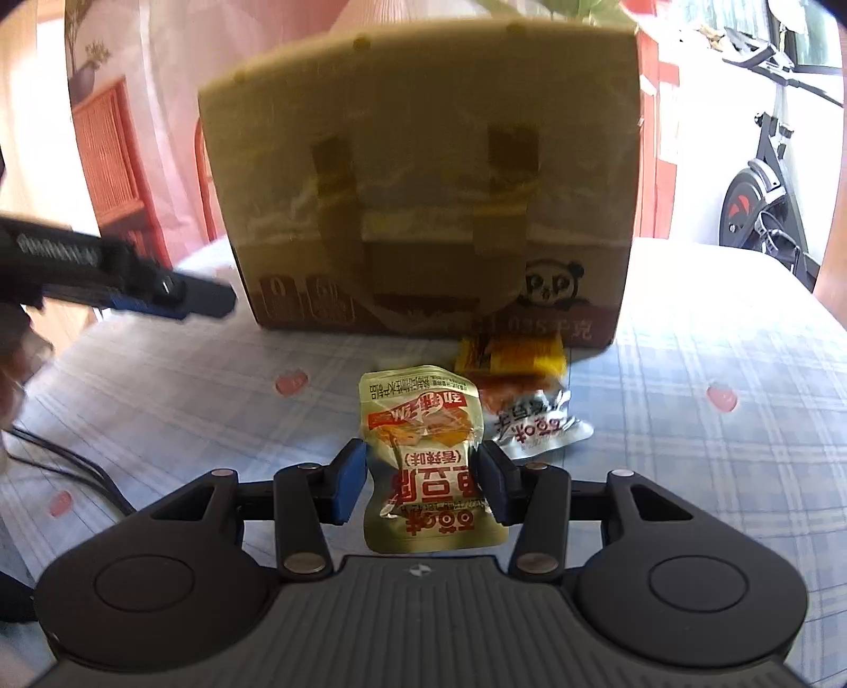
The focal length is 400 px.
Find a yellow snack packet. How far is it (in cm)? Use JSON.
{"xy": [483, 354], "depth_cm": 25.2}
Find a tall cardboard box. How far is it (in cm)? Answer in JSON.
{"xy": [430, 178], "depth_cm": 21.5}
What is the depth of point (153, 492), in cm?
19.2
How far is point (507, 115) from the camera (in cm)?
18.2
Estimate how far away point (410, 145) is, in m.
0.21
